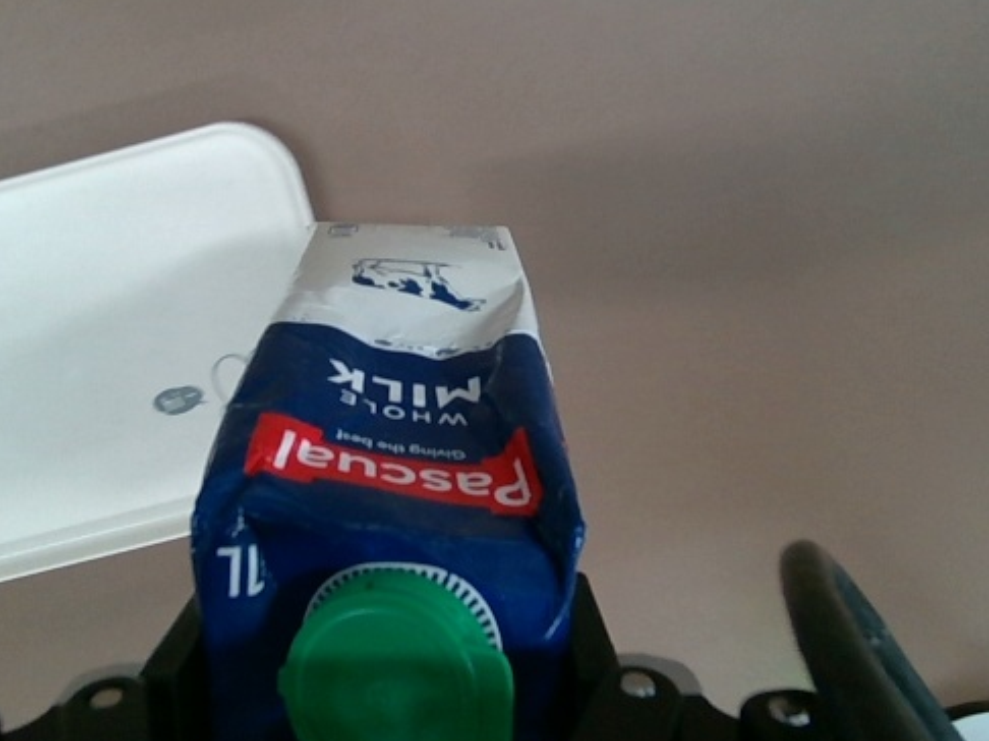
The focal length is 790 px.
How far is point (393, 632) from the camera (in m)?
0.117
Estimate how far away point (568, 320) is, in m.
0.444
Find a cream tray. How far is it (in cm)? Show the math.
Position in the image: (15, 357)
Edges: (12, 179), (109, 555)
Span in the image = √((109 − 12)² + (555 − 179)²) = 388 px
Real span ≈ 22.3 cm
Distance = focal length × real span ÷ span in the image = 790 × 22.3 ÷ 388 = 45.4 cm
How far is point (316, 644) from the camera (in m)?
0.117
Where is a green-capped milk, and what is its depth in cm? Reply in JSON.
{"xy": [389, 477], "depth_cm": 13.9}
